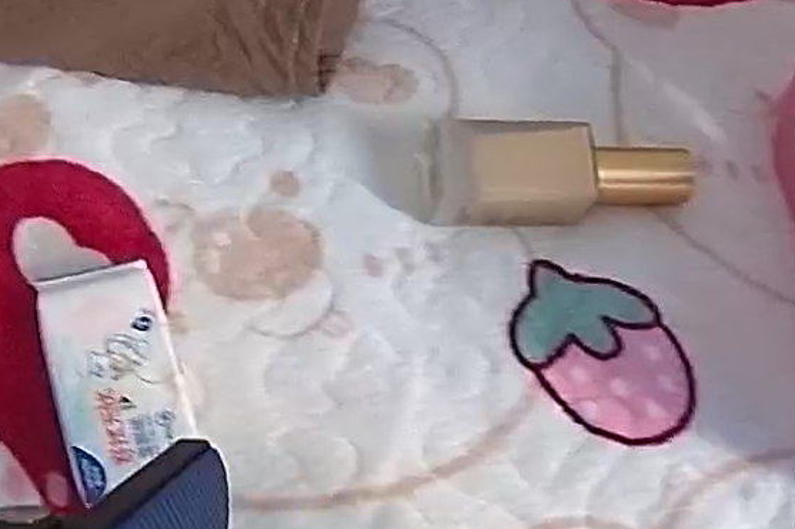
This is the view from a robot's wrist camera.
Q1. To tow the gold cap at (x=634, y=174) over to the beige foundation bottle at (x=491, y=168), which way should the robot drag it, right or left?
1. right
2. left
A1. 2

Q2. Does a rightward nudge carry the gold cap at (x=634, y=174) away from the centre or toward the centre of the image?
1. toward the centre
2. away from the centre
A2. 2

